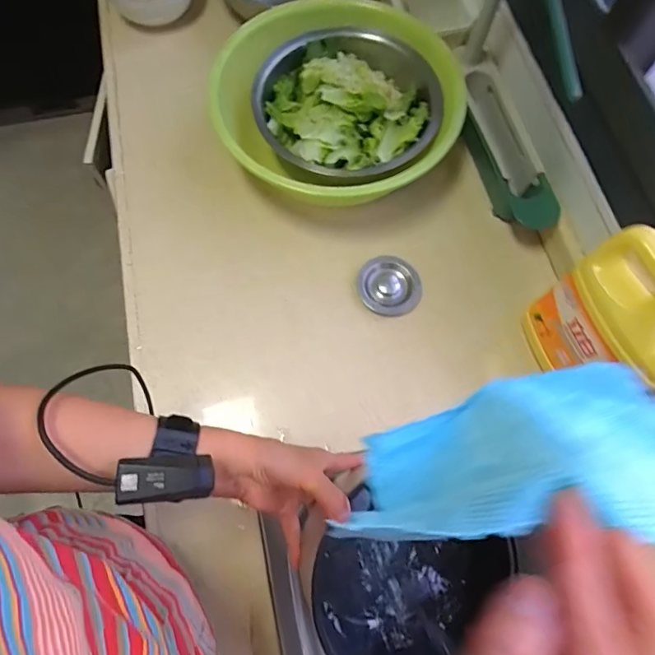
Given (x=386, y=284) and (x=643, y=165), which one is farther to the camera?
(x=386, y=284)

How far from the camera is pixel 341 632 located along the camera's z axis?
485mm

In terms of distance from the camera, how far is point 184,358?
0.61m

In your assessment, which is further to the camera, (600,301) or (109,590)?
(600,301)

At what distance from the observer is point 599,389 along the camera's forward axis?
36.9 centimetres

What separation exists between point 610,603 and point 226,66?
28.34 inches

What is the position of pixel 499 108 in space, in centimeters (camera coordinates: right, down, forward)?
(26.0, -33.1, 70.4)

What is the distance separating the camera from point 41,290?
1622mm

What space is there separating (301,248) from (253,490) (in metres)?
0.36

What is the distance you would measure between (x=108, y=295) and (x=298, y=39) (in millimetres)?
1235

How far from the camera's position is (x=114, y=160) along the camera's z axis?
2.502ft

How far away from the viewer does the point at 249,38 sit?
676mm

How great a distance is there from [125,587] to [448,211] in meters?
0.59

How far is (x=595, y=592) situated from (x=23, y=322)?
1871mm

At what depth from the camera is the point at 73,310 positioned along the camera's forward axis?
1.64 m

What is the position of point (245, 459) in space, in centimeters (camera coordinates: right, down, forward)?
(-7.2, 11.5, 40.7)

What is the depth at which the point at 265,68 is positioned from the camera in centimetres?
67.8

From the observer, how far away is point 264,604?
0.51m

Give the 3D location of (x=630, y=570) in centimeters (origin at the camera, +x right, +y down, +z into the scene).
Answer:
(10.9, 8.7, 16.8)

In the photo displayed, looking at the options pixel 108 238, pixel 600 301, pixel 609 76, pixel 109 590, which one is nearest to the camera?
pixel 109 590

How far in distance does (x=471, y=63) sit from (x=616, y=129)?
0.850 feet

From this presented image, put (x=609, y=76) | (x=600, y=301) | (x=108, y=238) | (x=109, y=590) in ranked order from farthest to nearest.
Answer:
(x=108, y=238)
(x=609, y=76)
(x=600, y=301)
(x=109, y=590)

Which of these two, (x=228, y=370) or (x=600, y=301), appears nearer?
(x=600, y=301)
